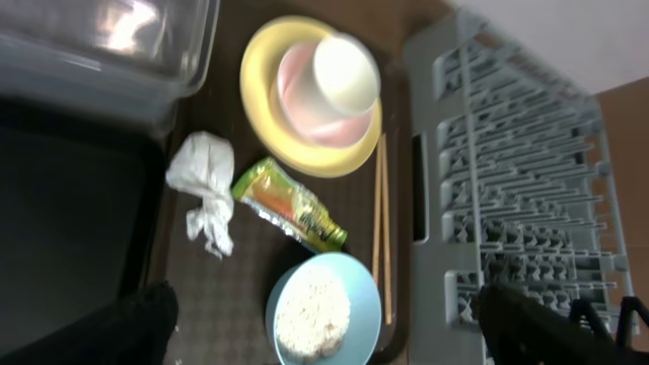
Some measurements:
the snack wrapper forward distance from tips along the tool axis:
22.4 centimeters
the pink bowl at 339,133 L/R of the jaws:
right
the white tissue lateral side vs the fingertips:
left
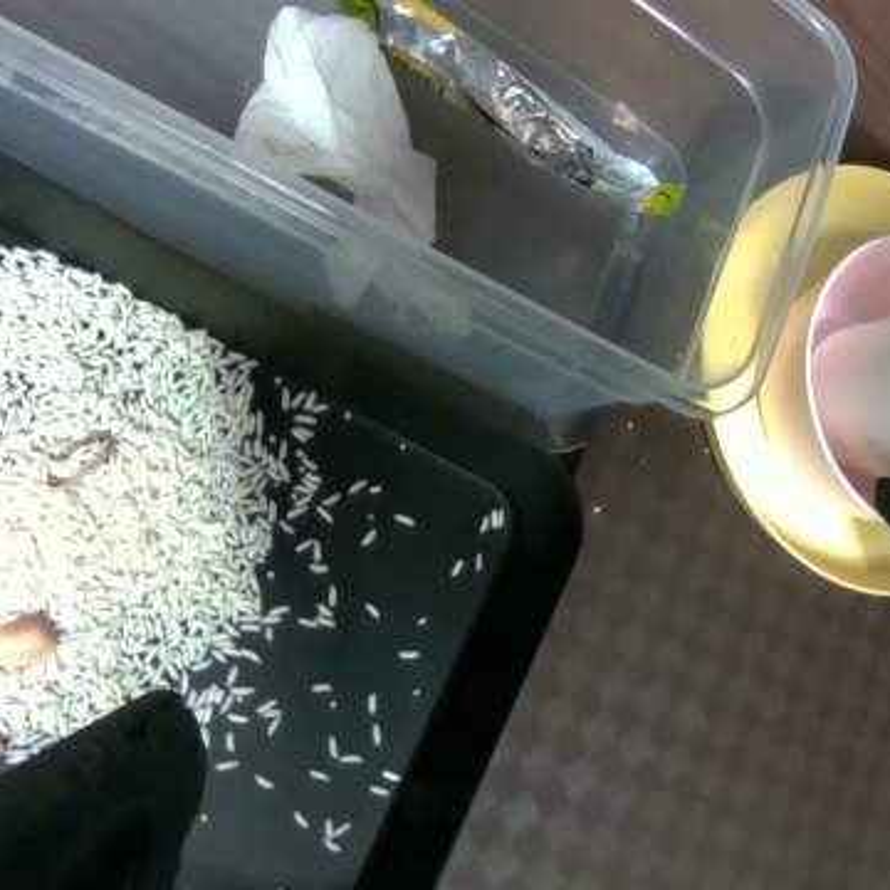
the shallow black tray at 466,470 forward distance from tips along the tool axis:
18.3 centimeters
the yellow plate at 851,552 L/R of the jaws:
right
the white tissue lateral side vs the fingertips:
left
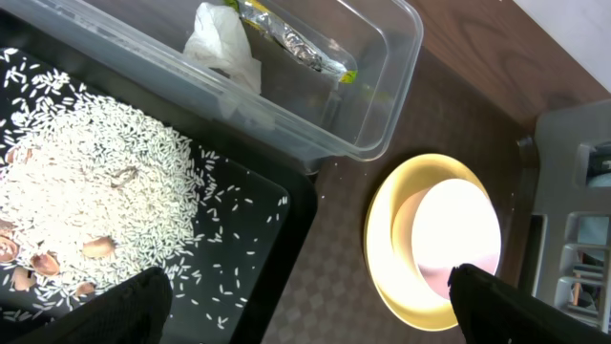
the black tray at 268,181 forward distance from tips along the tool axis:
18.1 centimeters
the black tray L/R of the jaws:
left
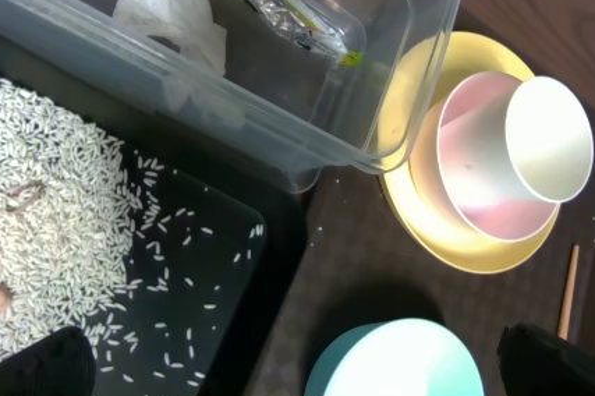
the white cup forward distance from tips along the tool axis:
18.8 centimeters
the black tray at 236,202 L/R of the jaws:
left
